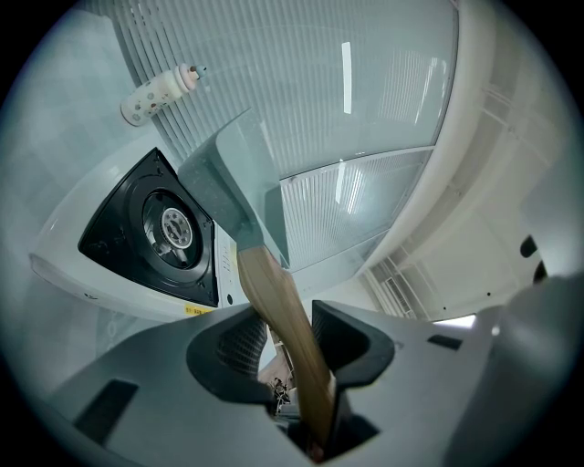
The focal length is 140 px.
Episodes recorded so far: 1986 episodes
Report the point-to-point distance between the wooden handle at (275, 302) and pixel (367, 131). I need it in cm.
Approx. 75.3 centimetres
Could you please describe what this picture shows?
A fisheye view shows a dark-jawed gripper holding a piece of light wood, with a white appliance with a round dark opening, a patterned bottle and ribbed translucent panels around it.
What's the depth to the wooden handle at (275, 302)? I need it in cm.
Approx. 8.3 centimetres
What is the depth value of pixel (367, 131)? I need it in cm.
Approx. 50.2 centimetres
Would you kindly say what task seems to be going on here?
The gripper seems to be holding a wooden piece near an open-topped white appliance, perhaps to move or use it there.
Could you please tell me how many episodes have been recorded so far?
1986 episodes
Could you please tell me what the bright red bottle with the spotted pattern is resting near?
The spotted bottle is actually whitish rather than bright red, and it is near a ribbed, translucent panel.
